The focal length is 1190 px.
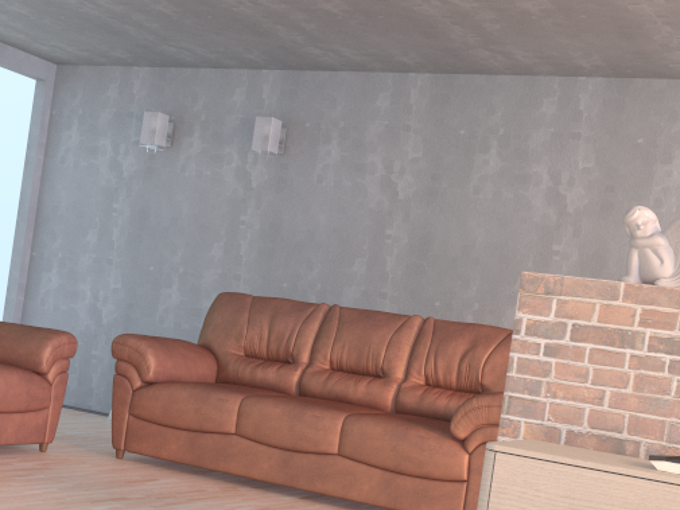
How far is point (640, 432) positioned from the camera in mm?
3137

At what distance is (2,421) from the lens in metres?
5.56

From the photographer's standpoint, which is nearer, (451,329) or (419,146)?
(451,329)

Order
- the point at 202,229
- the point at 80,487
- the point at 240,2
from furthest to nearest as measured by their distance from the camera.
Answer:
the point at 202,229 → the point at 240,2 → the point at 80,487

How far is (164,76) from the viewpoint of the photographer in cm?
834

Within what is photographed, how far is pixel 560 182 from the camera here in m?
7.07

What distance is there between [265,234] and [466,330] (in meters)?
2.06

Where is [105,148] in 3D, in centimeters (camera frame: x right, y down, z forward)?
(-167, -76, 848)

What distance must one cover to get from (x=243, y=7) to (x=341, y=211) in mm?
1657

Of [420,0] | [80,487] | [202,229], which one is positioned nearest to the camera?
[80,487]

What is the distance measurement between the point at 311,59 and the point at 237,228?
48.1 inches

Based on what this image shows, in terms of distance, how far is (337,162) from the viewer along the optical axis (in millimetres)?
7692

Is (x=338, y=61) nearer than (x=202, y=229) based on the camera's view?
Yes

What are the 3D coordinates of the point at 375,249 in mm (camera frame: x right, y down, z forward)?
(215, -31, 7513)

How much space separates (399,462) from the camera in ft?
17.7

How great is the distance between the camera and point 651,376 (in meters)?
3.14

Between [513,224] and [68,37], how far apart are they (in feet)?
10.2

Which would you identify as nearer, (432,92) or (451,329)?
(451,329)

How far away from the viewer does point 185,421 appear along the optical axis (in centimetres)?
590

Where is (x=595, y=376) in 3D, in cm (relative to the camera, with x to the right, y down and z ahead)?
(67, 32, 320)

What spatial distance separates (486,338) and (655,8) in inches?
69.2

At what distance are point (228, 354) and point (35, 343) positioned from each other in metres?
1.18

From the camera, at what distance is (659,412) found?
3.12m
